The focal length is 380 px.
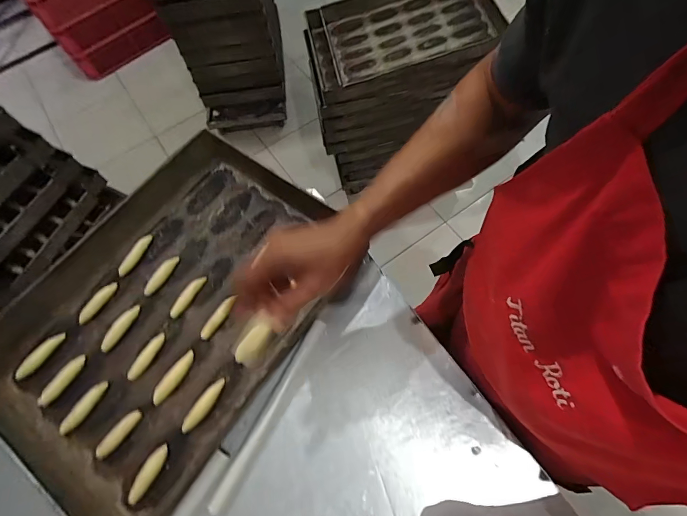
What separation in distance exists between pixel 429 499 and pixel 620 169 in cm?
45.8

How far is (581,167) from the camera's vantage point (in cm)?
21.6

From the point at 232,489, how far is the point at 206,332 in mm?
213

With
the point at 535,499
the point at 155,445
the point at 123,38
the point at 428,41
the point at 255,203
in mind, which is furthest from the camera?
the point at 123,38

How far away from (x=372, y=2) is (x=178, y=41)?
0.720 metres

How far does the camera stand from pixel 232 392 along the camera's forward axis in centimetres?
55.2

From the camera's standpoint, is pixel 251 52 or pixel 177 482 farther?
pixel 251 52

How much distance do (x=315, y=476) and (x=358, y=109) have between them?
3.345 feet

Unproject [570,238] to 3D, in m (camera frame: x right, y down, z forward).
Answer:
(0.143, -0.013, 0.238)

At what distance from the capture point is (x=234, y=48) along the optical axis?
1.433 m

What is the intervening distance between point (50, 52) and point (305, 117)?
156.9 cm

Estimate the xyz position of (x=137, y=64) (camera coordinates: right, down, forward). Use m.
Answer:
(-0.993, -0.931, 1.840)

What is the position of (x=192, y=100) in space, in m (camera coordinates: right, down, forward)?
(-0.722, -0.751, 1.821)

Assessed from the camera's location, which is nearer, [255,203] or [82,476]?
[82,476]

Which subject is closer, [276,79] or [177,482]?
[177,482]

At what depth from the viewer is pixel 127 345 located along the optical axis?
58.3 cm

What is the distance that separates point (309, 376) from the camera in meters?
0.545

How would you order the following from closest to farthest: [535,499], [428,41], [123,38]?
[535,499] → [428,41] → [123,38]

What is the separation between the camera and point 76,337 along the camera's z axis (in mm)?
599

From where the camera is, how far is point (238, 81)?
1548 millimetres

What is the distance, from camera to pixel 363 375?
1.805 feet

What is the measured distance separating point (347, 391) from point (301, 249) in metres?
0.250

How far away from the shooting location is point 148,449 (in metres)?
0.529
